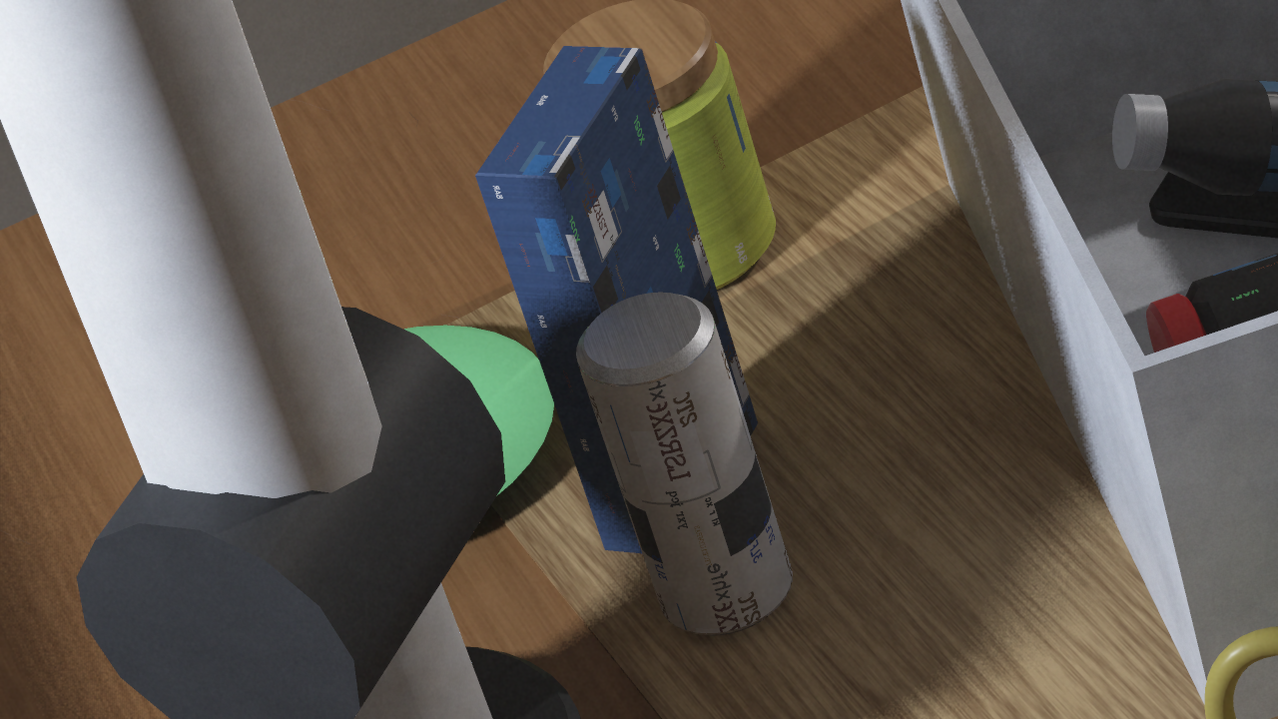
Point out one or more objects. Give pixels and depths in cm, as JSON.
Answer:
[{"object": "bottle", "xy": [1204, 136], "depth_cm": 167.2}]

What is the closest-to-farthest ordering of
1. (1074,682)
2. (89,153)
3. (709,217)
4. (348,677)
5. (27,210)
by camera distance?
(89,153), (348,677), (1074,682), (709,217), (27,210)

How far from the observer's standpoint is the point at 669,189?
5.423 ft

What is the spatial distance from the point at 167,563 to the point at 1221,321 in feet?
1.394

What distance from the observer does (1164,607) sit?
1.563 m

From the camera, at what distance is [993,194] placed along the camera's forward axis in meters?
1.669

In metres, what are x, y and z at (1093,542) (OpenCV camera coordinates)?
(0.174, 0.070, 1.626)

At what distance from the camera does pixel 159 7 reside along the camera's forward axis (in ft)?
4.373

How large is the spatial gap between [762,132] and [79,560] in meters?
0.365

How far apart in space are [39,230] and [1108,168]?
517 millimetres

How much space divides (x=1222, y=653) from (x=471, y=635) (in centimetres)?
36.1

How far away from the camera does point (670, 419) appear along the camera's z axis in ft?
5.153

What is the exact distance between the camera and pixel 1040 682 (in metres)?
1.572

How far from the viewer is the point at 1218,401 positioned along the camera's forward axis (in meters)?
1.441

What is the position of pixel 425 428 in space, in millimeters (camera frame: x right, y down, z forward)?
(-75, 24, 1486)

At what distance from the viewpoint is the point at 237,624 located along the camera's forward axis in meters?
1.454

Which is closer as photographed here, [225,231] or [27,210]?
[225,231]

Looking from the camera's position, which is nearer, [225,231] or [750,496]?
[225,231]
